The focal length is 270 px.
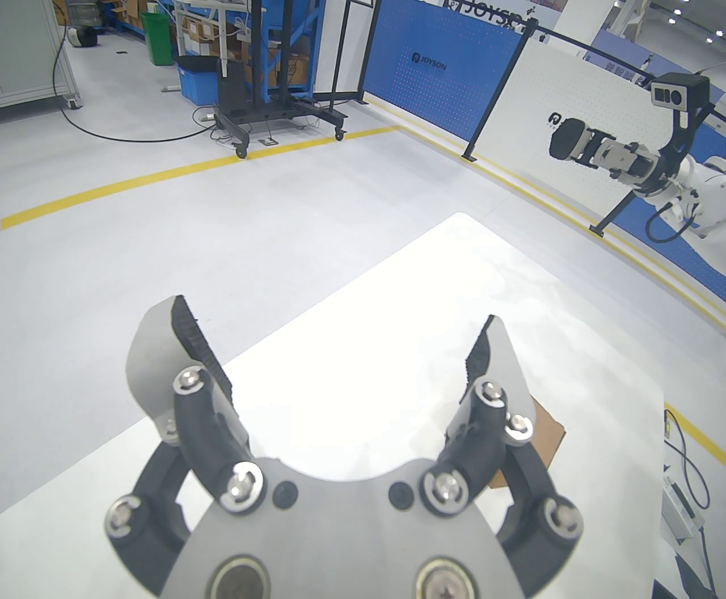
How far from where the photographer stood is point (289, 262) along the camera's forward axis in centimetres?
132.2

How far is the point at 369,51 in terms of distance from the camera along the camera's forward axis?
2916 mm

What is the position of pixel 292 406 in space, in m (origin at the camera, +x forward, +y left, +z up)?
(0.316, 0.063, -0.120)

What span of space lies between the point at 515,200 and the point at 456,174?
1.928 feet

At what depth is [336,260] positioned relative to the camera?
1405 millimetres

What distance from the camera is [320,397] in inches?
13.02

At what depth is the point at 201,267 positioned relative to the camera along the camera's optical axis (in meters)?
1.187

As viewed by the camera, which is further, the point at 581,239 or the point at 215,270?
the point at 581,239

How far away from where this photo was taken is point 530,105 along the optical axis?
2.285 metres

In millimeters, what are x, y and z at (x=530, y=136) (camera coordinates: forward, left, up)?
(2411, -1701, 1549)

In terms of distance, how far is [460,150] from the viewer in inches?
111.42

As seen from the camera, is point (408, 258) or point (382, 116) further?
point (382, 116)

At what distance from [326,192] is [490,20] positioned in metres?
2.240

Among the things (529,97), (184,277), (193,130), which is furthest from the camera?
(529,97)

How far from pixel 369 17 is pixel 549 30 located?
5.800 feet

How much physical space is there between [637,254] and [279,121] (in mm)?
3426

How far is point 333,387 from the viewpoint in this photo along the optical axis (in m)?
0.343

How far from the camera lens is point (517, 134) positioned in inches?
97.07

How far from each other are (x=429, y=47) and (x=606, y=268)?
2.619m

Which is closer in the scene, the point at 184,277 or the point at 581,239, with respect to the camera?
the point at 184,277

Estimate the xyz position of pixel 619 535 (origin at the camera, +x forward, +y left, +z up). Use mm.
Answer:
(315, -363, -309)

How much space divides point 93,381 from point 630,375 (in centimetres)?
141.6

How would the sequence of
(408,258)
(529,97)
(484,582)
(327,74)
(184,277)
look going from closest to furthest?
(484,582), (408,258), (184,277), (529,97), (327,74)
